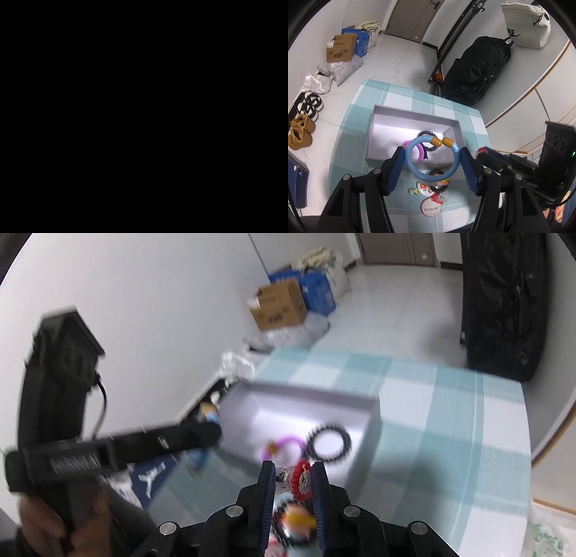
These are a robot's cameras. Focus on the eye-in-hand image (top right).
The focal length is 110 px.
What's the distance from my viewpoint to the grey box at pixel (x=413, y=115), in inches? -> ~8.3in
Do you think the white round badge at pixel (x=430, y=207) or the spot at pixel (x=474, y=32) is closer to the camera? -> the white round badge at pixel (x=430, y=207)
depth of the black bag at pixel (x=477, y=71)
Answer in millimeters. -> ~424mm
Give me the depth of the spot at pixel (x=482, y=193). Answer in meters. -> ~0.060m
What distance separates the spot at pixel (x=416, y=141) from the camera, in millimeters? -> ~120mm
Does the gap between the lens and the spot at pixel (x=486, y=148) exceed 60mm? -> yes
